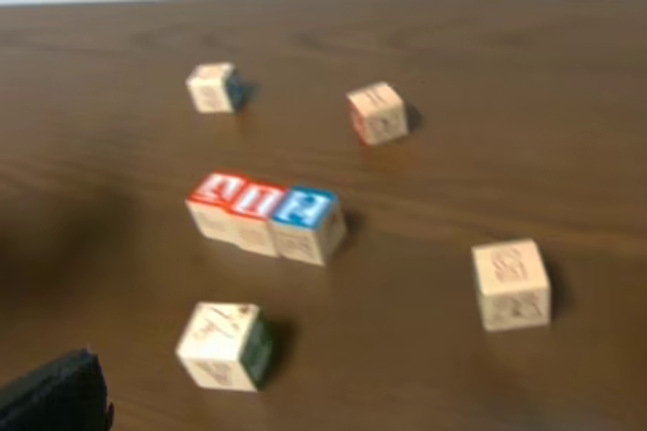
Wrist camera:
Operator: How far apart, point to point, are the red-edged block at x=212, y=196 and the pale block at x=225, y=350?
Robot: Around 11.4 centimeters, point to point.
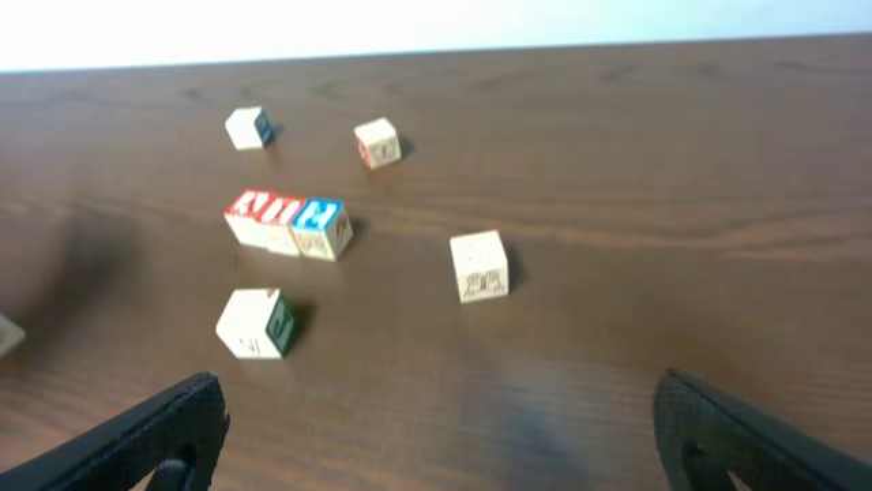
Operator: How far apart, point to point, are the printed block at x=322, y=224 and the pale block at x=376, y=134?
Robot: Around 11.7 centimeters, point to point.
